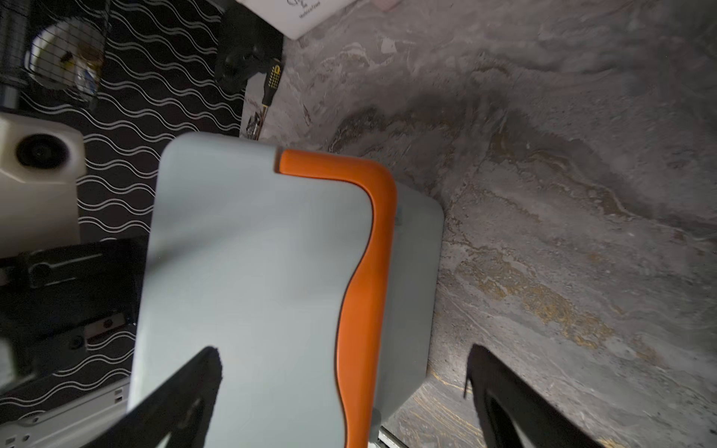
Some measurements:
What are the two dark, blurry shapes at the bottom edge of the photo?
the gripper's fingers
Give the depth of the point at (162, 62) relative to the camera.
Roughly 59.7 cm.
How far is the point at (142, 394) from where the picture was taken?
The depth is 15.4 cm.
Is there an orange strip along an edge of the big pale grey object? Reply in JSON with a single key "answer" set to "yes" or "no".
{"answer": "yes"}
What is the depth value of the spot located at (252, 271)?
Approximately 15.3 cm.
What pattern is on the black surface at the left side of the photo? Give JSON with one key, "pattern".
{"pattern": "white wavy lines"}
